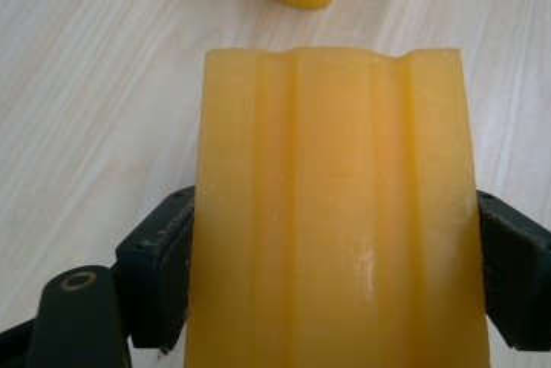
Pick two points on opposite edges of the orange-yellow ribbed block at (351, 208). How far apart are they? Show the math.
True size ≈ 6.5 cm
Edges: (196, 208), (476, 208)
Size in pixels = 476 − 196 = 280 px
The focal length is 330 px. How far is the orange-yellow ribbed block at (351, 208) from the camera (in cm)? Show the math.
Depth = focal length × true size ÷ size in pixels = 330 × 6.5 ÷ 280 = 7.7 cm
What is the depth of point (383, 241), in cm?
7.4
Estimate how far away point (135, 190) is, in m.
0.157
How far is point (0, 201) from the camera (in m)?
0.158
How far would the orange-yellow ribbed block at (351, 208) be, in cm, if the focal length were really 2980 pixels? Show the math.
Depth = focal length × true size ÷ size in pixels = 2980 × 6.5 ÷ 280 = 69.2 cm
